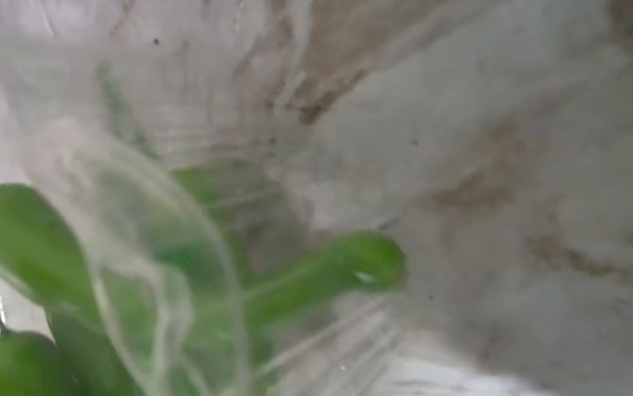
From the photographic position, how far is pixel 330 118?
107mm

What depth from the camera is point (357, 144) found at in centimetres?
10.4

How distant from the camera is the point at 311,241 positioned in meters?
0.12

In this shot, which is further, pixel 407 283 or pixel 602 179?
pixel 407 283

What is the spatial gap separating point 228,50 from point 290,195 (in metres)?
0.04

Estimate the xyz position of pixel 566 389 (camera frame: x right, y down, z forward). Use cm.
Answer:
(4.5, 3.3, 8.9)

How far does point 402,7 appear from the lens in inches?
3.58

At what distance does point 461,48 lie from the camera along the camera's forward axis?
8.6 cm

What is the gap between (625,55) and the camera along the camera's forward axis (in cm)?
7.3

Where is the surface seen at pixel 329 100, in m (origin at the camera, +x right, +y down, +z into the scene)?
(0.002, -0.019, 0.106)

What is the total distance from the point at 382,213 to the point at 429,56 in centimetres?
3.0

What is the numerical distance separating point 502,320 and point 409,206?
0.088 ft

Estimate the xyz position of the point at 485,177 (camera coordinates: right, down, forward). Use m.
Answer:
(0.029, -0.003, 0.089)

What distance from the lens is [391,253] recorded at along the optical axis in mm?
103

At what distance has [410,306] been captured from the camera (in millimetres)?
106

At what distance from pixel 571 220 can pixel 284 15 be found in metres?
0.07

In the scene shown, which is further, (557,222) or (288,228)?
(288,228)

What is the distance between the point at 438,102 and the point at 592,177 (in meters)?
0.03

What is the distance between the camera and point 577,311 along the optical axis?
85 mm
